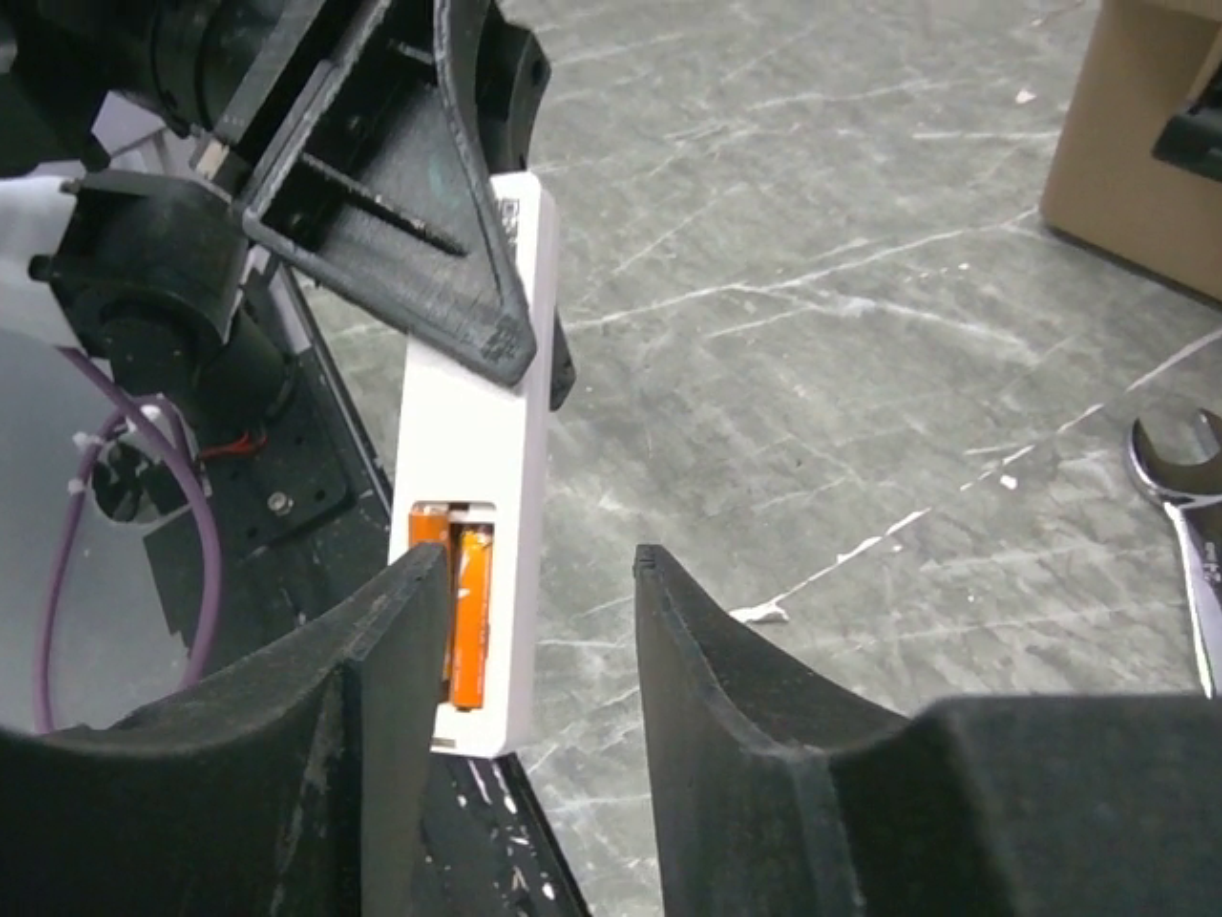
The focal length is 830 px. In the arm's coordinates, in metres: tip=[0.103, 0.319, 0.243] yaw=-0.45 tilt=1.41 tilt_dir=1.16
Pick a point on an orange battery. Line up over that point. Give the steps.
Orange battery: pixel (478, 535)
Going straight down, the gripper lands at: (674, 778)
Error right in the picture ≈ -0.027 m
Error up in the picture ≈ 0.028 m
Picture right, in the arm's axes = (cos(yaw), sin(yaw)) = (cos(-0.45), sin(-0.45)) = (0.900, -0.435)
Picture up, in the arm's axes = (-sin(yaw), cos(yaw)) = (0.435, 0.900)
Move = error right × picture right + error up × picture up = -0.027 × (0.900, -0.435) + 0.028 × (0.435, 0.900) = (-0.012, 0.037) m
New position = tip + move = (0.103, 0.319) + (-0.012, 0.037) = (0.091, 0.356) m
Distance to move = √((-0.012)² + 0.037²) = 0.039 m
Lined up to begin with (within 0.02 m)? 0.039 ≥ 0.02, so no
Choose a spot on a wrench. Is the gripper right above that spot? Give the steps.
Wrench: pixel (1198, 491)
Going straight down, the gripper lands at: (674, 778)
Error right in the picture ≈ 0.232 m
Error up in the picture ≈ 0.108 m
Picture right, in the arm's axes = (cos(yaw), sin(yaw)) = (cos(-0.45), sin(-0.45)) = (0.900, -0.435)
Picture up, in the arm's axes = (-sin(yaw), cos(yaw)) = (0.435, 0.900)
Move = error right × picture right + error up × picture up = 0.232 × (0.900, -0.435) + 0.108 × (0.435, 0.900) = (0.256, -0.004) m
New position = tip + move = (0.103, 0.319) + (0.256, -0.004) = (0.359, 0.315) m
Distance to move = √(0.256² + (-0.004)²) = 0.256 m
Lined up (within 0.02 m)? 0.256 ≥ 0.02, so no
